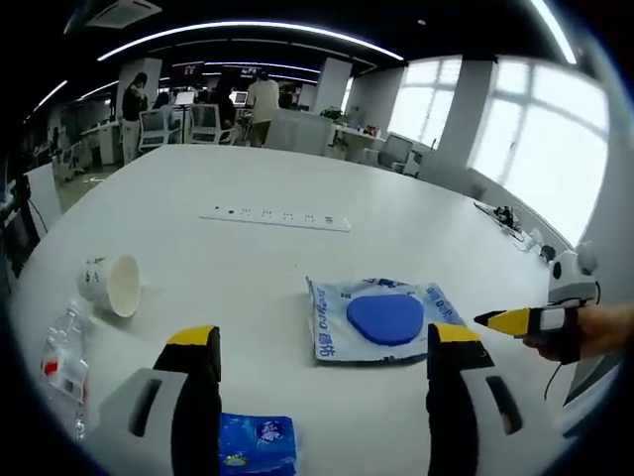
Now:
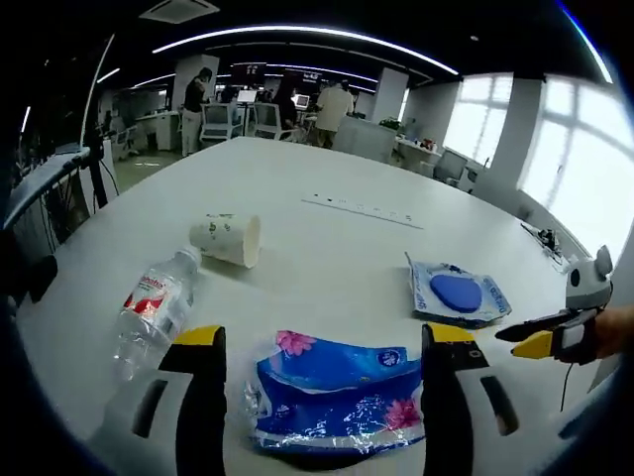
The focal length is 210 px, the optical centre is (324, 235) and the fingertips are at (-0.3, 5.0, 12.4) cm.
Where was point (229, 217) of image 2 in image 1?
[99, 264]
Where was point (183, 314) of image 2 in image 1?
[80, 373]
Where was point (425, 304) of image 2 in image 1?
[333, 348]
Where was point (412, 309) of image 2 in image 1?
[313, 357]
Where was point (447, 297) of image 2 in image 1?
[370, 328]
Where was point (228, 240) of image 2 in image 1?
[99, 291]
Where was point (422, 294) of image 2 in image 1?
[330, 332]
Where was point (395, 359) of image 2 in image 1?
[279, 433]
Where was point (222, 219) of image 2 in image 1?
[94, 267]
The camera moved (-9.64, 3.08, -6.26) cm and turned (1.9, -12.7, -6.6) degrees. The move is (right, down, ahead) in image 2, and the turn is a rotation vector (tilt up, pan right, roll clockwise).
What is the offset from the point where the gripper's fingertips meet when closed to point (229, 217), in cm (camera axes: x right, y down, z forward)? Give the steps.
Match in image 1: (99, 264)
Lens distortion: too large to triangulate
Estimated depth ≈ 23.1 cm
Right of the camera ≈ -11.3 cm
Down from the camera ≈ -2.1 cm
From the fingertips = (right, down, depth) − fingertips = (-11.3, -2.1, 23.1) − (-0.3, 5.0, 12.4) = (-11.0, -7.1, 10.7) cm
Between the fingers? no
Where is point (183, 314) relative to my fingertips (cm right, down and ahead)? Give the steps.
Match in image 1: (80, 373)
Lens distortion: too large to triangulate
Estimated depth ≈ 15.7 cm
Right of the camera ≈ -13.4 cm
Down from the camera ≈ 7.6 cm
From the fingertips = (right, down, depth) − fingertips = (-13.4, 7.6, 15.7) − (-0.3, 5.0, 12.4) = (-13.1, 2.6, 3.3) cm
Between the fingers? no
